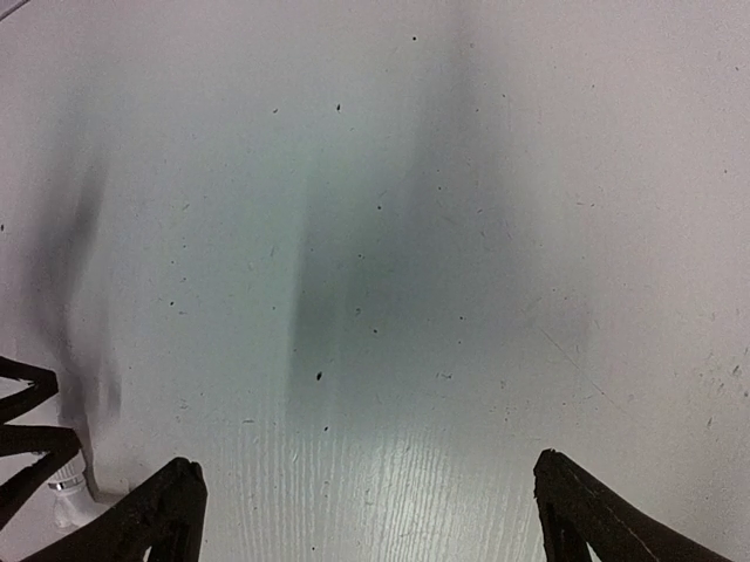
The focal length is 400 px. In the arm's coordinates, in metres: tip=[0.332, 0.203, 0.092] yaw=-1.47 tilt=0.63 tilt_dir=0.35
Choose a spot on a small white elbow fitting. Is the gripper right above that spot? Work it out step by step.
Small white elbow fitting: pixel (76, 508)
Going straight down, the gripper lands at: (407, 414)
Gap right in the image ≈ -0.247 m
Gap up in the image ≈ -0.102 m
Image right, in the arm's axes = (cos(yaw), sin(yaw)) = (cos(-1.47), sin(-1.47)) = (0.101, -0.995)
Image up, in the arm's axes = (-sin(yaw), cos(yaw)) = (0.995, 0.101)
Move = gap right * image right + gap up * image up = -0.247 * (0.101, -0.995) + (-0.102) * (0.995, 0.101) = (-0.126, 0.235) m
Goal = tip + move = (0.332, 0.203) + (-0.126, 0.235) = (0.206, 0.438) m
Distance to move = sqrt((-0.126)^2 + 0.235^2) = 0.267 m
Lined up (within 0.02 m)? 0.267 >= 0.02, so no
